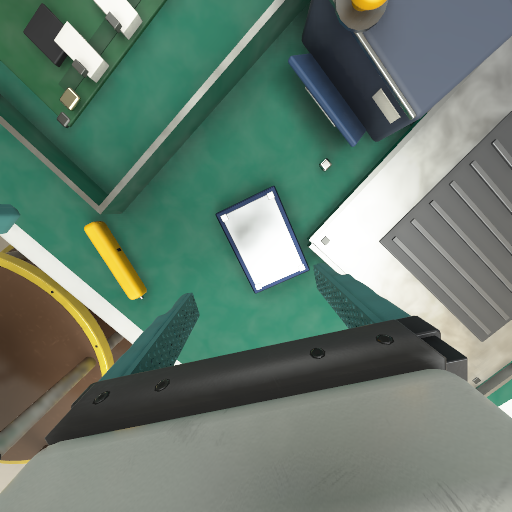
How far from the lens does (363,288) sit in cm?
11.5

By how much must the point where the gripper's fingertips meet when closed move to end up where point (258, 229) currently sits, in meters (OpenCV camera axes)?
(0.005, -0.073, 0.128)

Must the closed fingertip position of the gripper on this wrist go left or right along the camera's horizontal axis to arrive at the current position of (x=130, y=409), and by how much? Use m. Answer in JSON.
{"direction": "left", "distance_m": 0.035}

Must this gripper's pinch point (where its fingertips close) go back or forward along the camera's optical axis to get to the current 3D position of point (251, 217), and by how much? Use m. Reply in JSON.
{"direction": "forward", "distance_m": 0.124}

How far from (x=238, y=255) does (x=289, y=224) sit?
0.094m

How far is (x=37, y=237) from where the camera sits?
0.336 meters

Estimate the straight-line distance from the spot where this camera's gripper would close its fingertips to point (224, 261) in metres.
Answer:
0.173

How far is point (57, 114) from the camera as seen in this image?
0.958ft

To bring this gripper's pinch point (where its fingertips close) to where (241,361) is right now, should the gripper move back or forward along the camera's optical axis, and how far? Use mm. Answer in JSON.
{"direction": "back", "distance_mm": 116}

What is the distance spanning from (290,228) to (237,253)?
0.303 ft

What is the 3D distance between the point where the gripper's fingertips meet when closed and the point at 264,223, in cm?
15.1

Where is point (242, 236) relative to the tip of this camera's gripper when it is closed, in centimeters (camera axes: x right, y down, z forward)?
(-2.0, -6.2, 13.1)

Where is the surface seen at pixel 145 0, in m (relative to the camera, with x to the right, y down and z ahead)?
(-0.144, -0.333, 0.262)

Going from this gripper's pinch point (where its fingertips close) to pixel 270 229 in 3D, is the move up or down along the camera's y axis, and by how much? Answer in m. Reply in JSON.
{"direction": "up", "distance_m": 0.073}

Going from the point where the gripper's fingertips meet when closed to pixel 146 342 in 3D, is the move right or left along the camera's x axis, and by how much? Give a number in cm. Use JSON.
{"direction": "left", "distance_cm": 6.1}

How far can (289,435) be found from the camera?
4.1 centimetres

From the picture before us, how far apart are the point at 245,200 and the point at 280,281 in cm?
14.1

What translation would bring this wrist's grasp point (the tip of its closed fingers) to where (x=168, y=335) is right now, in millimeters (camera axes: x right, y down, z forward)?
(-55, 19, -56)

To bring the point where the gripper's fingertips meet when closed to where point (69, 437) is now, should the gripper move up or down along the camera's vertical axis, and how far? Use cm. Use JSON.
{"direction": "down", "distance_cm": 1.9}

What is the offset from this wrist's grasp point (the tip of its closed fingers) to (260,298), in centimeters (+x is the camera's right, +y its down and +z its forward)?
(0.9, 4.5, 17.8)
